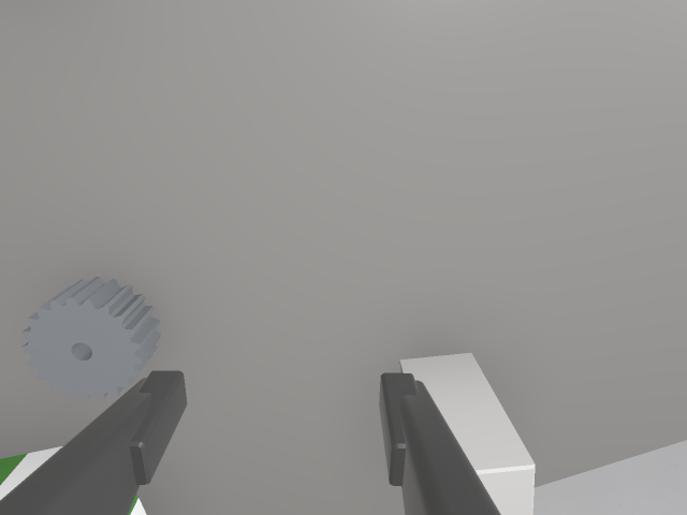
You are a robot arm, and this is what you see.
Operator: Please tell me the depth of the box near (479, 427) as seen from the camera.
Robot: Approx. 15.1 cm
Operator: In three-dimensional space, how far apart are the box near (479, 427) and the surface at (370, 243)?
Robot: Approx. 7.6 cm
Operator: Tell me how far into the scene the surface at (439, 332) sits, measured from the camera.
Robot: Approx. 19.2 cm
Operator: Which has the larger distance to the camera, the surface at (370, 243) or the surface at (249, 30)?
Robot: The surface at (370, 243)
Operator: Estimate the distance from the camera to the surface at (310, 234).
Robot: Approx. 17.7 cm
